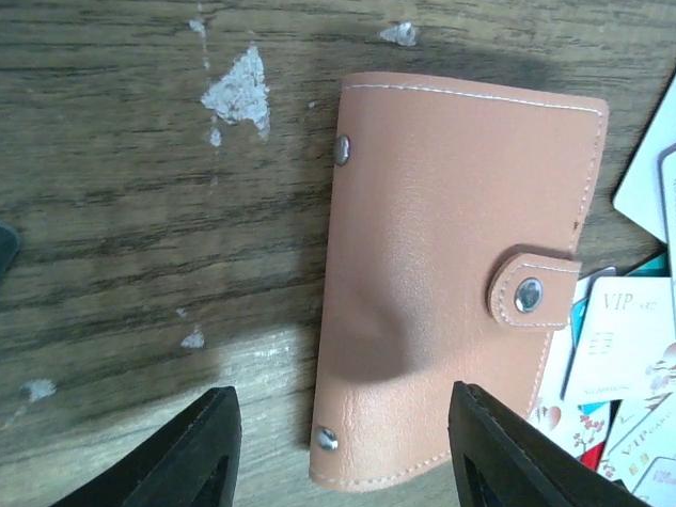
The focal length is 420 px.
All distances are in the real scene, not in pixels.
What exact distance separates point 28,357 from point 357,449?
0.078 meters

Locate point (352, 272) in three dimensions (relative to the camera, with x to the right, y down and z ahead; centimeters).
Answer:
(0.3, 0.4, 9.7)

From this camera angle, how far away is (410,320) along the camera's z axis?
3.99 inches

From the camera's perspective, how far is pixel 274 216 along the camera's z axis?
0.334ft

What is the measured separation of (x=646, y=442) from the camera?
0.641 ft

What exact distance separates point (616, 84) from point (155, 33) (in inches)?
5.45

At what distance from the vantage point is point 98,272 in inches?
3.53

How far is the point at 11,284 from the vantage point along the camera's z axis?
0.084m

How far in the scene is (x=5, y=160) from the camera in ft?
0.259

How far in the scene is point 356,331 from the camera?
0.327 ft

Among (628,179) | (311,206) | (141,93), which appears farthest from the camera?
(628,179)

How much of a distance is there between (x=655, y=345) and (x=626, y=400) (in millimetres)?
28

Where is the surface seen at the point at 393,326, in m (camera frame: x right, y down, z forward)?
(0.013, 0.017, 0.100)

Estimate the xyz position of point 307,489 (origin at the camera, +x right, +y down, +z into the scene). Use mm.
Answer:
(-9, 73, 127)

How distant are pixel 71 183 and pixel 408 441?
4.00 inches

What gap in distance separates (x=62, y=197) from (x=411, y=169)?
2.83 inches

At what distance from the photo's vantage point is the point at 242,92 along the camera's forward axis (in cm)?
9.2

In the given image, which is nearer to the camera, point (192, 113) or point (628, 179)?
point (192, 113)

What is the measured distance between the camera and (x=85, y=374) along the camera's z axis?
0.308 feet

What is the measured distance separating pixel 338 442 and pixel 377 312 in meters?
0.037

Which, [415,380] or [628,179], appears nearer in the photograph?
[415,380]

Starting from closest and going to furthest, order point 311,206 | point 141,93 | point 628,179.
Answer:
point 141,93, point 311,206, point 628,179
